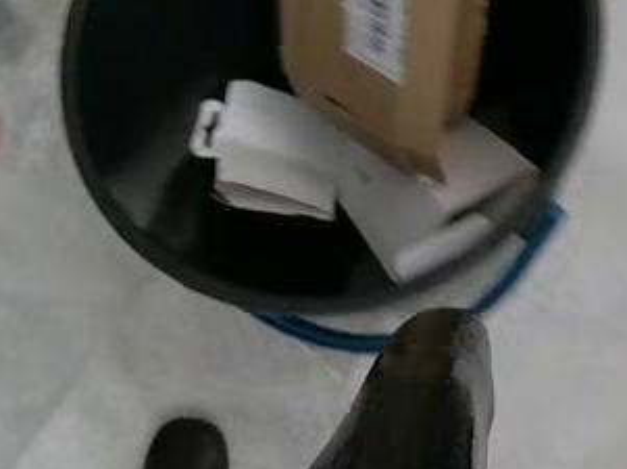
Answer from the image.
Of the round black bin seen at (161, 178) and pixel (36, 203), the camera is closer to the round black bin seen at (161, 178).
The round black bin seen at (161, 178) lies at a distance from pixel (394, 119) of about 16.8 cm.
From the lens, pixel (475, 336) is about 8.6 cm away.
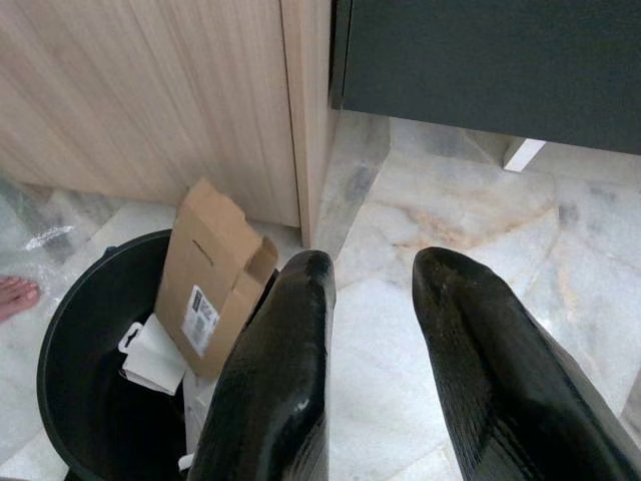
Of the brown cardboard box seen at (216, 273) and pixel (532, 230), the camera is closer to the brown cardboard box seen at (216, 273).
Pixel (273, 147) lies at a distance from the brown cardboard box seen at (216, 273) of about 18.5 cm.
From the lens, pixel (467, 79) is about 59.1 cm away.
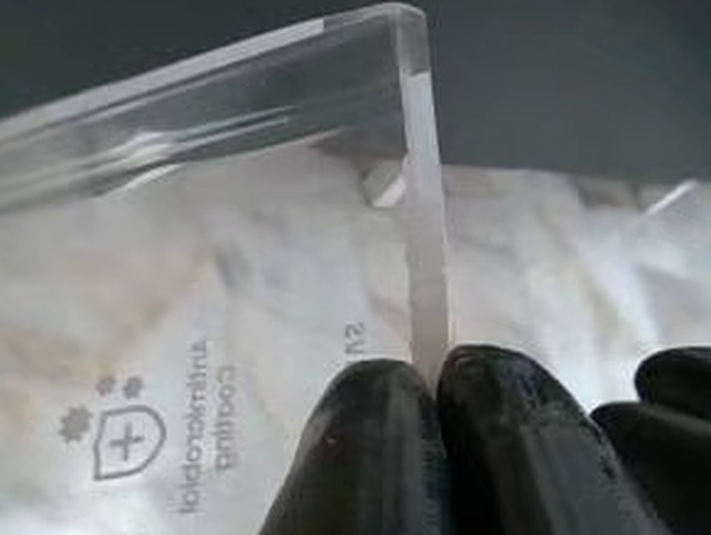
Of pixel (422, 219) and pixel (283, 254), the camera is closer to pixel (422, 219).
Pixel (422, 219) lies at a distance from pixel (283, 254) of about 4.7 cm.
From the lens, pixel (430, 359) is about 9.6 cm away.
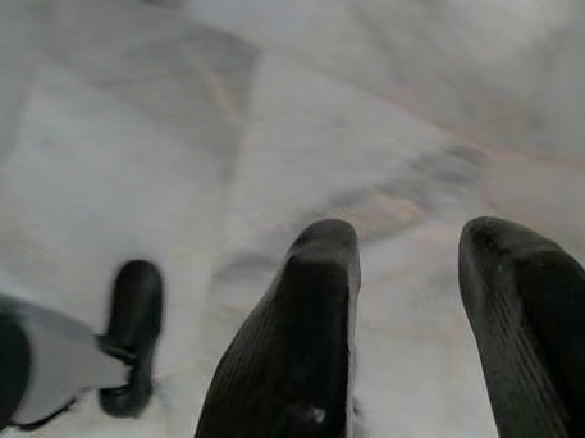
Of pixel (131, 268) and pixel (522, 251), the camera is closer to pixel (522, 251).
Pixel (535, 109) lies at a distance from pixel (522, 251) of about 66.1 cm.
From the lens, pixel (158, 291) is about 68.3 cm away.
